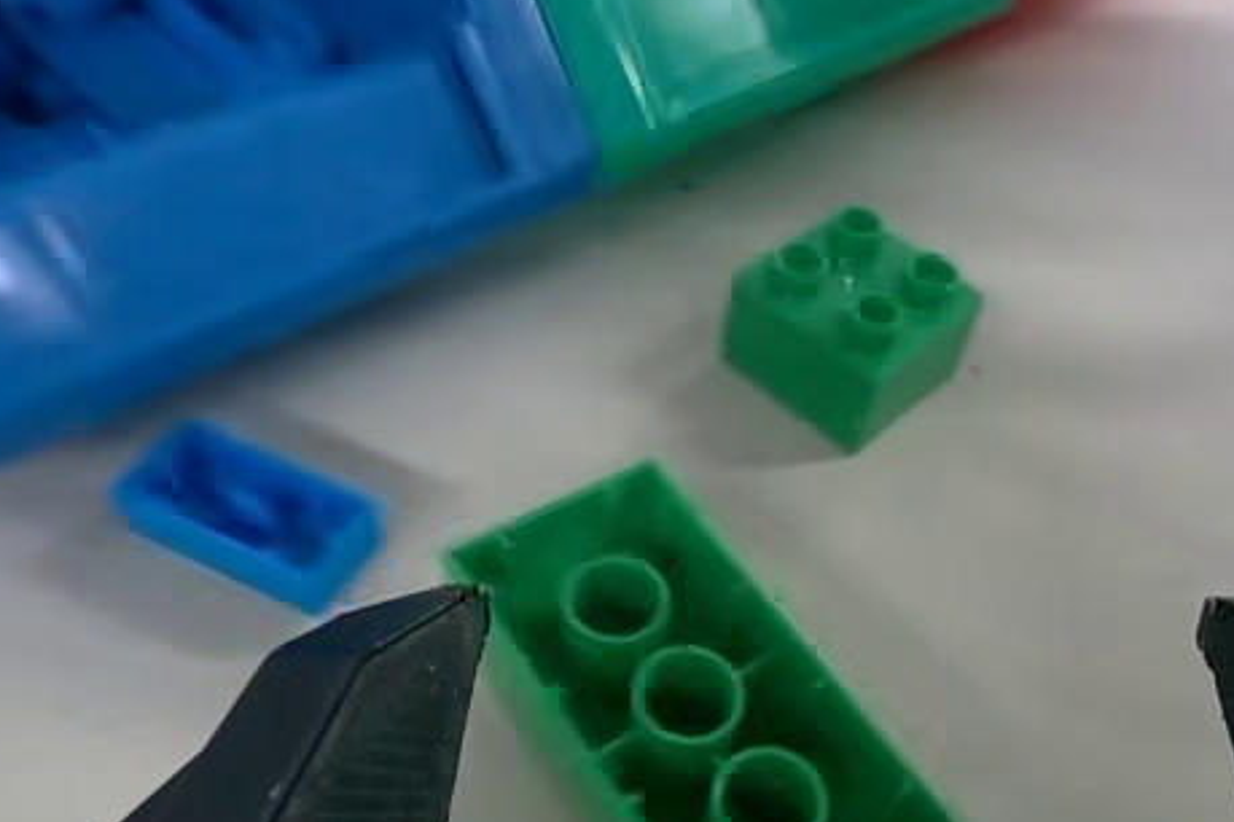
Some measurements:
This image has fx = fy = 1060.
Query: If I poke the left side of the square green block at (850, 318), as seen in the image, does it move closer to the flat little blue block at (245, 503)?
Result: no
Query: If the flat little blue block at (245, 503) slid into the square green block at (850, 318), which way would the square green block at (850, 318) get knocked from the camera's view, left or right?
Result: right
